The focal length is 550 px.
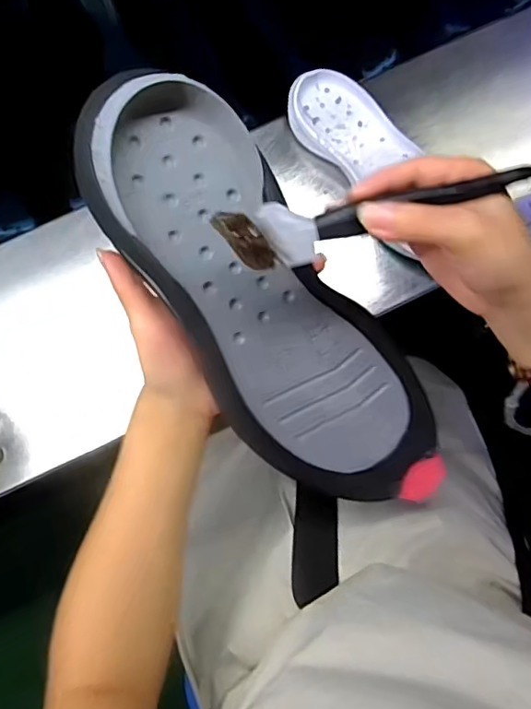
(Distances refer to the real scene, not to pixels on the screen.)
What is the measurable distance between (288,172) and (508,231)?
33.0cm

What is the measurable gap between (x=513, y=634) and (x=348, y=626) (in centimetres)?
7.6

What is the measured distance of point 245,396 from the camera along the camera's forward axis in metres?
0.349

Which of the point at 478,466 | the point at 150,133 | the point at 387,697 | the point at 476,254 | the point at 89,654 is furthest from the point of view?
the point at 478,466

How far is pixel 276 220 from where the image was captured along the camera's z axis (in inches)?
10.97

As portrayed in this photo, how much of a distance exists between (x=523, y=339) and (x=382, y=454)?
125 mm

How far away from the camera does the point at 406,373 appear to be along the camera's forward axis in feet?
1.268

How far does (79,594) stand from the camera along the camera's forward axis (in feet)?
1.143

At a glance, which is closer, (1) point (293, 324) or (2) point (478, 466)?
(1) point (293, 324)

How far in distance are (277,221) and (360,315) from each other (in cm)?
12.4

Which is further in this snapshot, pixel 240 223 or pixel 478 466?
pixel 478 466

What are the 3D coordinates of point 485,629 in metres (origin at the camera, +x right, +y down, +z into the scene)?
(0.101, 0.125, 0.275)

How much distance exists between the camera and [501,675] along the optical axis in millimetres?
243

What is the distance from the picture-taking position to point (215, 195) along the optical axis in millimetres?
319

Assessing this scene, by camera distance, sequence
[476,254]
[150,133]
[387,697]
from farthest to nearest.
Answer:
[150,133] > [476,254] > [387,697]

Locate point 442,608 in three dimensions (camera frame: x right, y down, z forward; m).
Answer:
(0.089, 0.125, 0.297)

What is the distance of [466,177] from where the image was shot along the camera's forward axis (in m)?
0.282

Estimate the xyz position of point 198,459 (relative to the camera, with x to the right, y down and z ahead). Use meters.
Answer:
(-0.044, 0.067, 0.370)

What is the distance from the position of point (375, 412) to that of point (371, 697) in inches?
6.95

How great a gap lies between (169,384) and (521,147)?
18.91 inches

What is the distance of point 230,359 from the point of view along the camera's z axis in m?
0.339

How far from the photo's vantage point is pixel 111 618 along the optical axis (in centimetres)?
34.4

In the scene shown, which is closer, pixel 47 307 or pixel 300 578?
pixel 300 578
